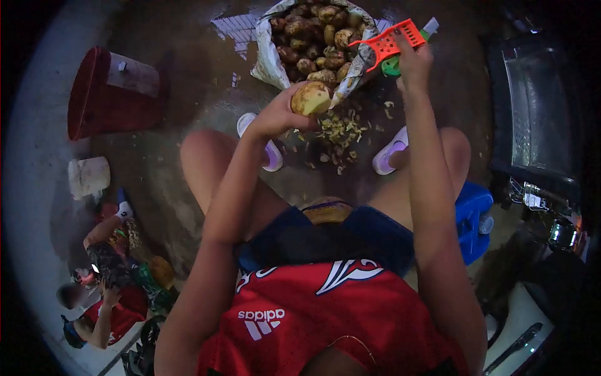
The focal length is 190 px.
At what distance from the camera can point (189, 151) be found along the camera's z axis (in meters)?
0.327

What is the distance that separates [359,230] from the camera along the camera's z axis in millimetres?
340

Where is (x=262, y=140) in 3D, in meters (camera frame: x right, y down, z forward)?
(-0.059, -0.074, 0.298)

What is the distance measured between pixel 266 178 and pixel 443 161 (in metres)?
0.687

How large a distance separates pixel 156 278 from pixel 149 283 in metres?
0.060

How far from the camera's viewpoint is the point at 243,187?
0.970 ft

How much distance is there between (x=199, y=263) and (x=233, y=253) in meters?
0.060

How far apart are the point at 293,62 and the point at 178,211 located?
3.189 feet

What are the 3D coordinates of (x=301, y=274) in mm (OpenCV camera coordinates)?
(2, 116, 238)

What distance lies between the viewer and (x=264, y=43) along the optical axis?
1.498 ft

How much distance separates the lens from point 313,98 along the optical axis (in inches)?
9.94

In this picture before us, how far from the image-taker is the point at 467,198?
1.384 ft

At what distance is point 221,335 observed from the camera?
140 millimetres

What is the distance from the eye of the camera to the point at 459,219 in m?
0.434

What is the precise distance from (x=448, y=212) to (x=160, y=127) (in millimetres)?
1245

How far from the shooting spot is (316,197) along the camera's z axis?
807mm

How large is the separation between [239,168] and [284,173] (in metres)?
0.517

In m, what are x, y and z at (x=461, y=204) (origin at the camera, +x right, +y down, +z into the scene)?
(0.490, 0.054, 0.430)
